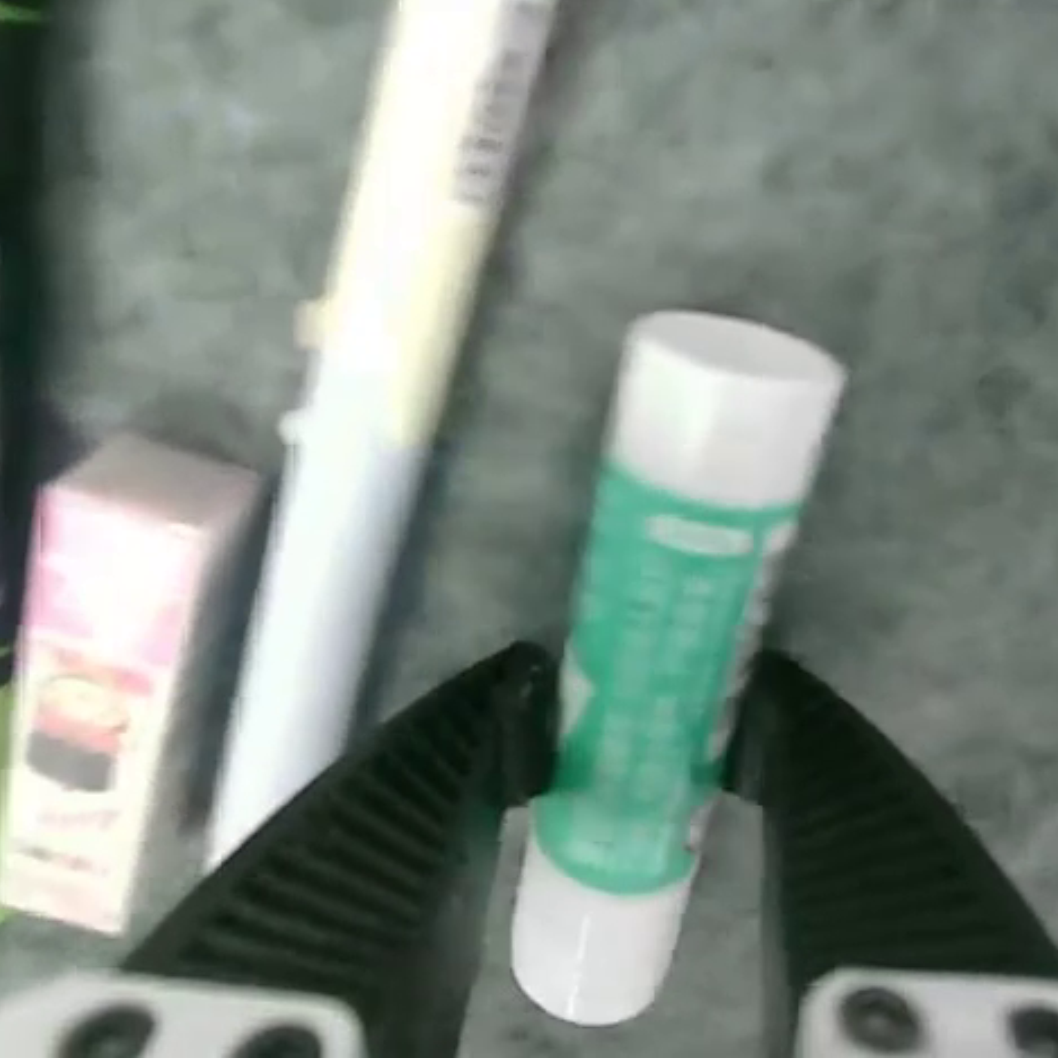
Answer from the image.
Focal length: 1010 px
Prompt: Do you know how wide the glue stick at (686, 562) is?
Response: 1.9 centimetres

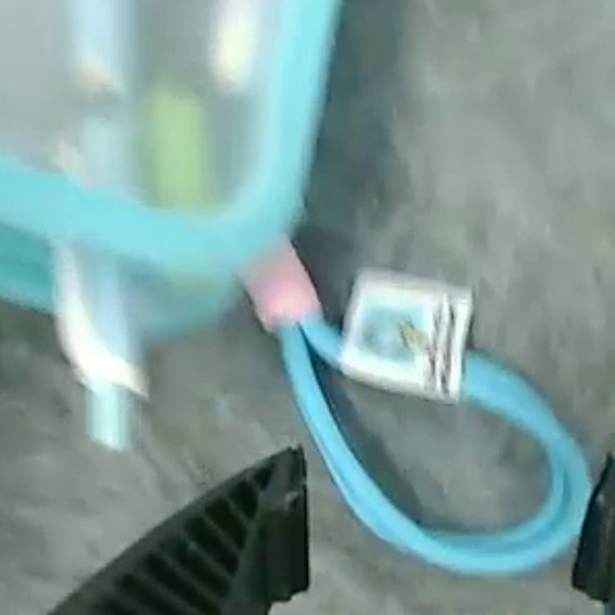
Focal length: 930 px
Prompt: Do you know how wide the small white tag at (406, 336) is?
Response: 3.1 centimetres

